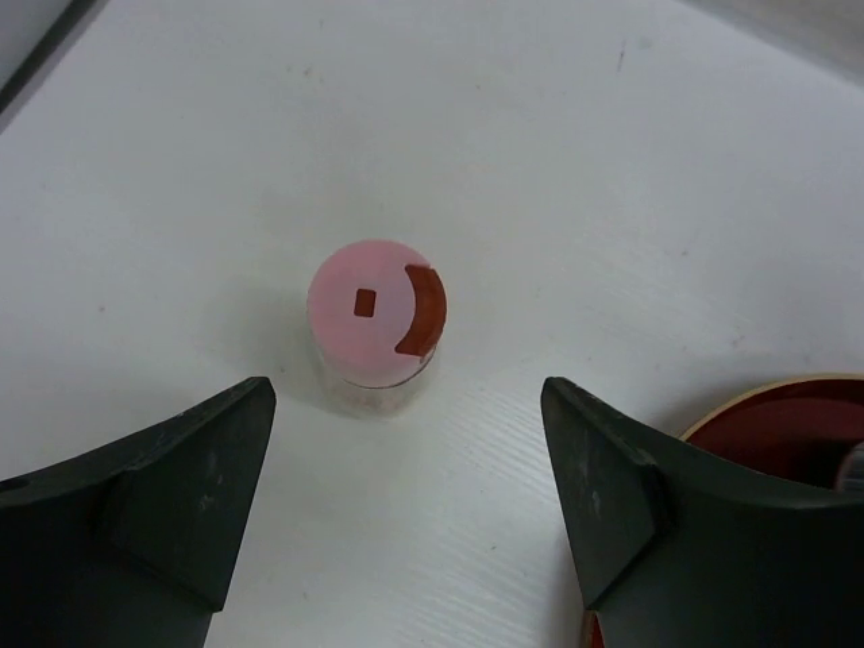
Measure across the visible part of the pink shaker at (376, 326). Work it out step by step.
Physical size ≈ 4.4 cm
Edge pixels: (311, 326), (443, 326)
Size in pixels = 443 - 311 = 132 px
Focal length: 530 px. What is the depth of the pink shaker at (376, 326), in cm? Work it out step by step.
Depth = focal length * physical size / size in pixels = 530 * 4.4 / 132 = 17.7 cm
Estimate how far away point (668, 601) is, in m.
0.074
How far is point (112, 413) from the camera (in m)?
0.259
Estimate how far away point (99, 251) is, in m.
0.277
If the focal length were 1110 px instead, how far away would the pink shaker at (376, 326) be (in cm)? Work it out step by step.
Depth = focal length * physical size / size in pixels = 1110 * 4.4 / 132 = 37.0 cm
